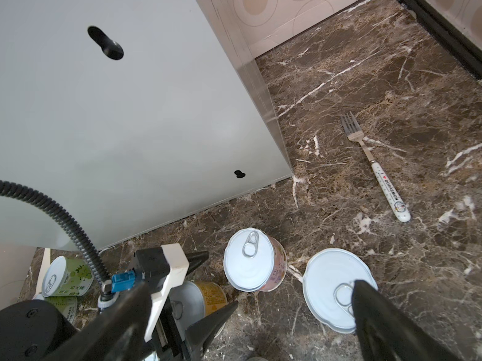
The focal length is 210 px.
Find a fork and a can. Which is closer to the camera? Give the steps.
Fork: pixel (354, 132), depth: about 33.9 cm
Can: pixel (256, 260), depth: about 26.9 cm
Compare the depths: 26.9 < 33.9
Closer to the camera: can
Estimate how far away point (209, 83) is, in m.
0.191
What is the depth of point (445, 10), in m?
0.408
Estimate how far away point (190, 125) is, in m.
0.228
